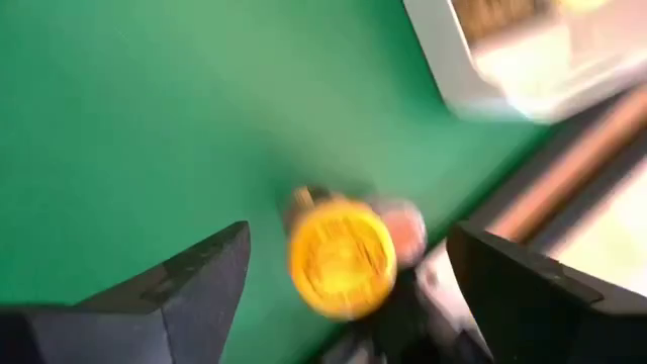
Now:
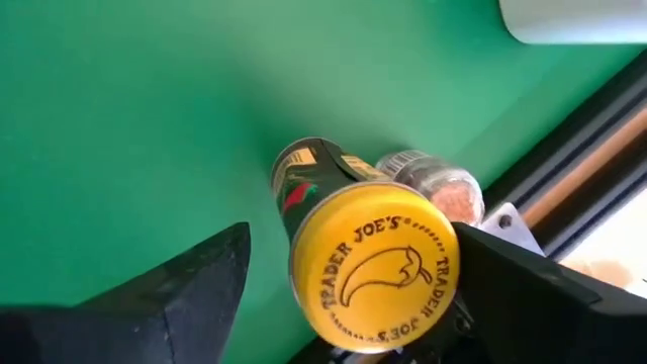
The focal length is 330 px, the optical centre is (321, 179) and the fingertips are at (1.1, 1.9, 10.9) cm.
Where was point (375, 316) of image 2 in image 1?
[340, 288]
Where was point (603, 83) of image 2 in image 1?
[519, 158]
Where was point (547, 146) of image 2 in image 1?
[482, 203]
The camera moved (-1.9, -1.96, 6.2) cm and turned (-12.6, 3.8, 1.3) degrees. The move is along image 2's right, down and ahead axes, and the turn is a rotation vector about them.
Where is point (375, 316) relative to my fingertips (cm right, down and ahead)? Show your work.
Match in image 1: (340, 288)
Lens distortion: small
With the camera's turn undone = (340, 288) rotated by (12.6, -3.8, -1.3) degrees = (319, 211)
Disparity in y = 211 - 316 = -105 px
Pixels from centre = 211 - 179 = 32 px
Depth = (focal length * move down - pixels from centre * move ahead) / disparity = (330 * (-1.96) - 32 * 6.2) / (-105) = (-646.8 - 198.4) / (-105) = -845.2 / (-105) = 8.0 cm
Right of the camera = (x - centre x) * depth / focal length = (375 - 321) * 8.0 / 330 = 1.3 cm
Down from the camera = (y - centre y) * depth / focal length = (316 - 179) * 8.0 / 330 = 3.3 cm
Offset = (right, down, depth) - fingertips = (1.3, 3.3, 8.0) - (1.1, 1.9, 10.9) = (0.2, 1.4, -2.9) cm
Between the fingers? maybe
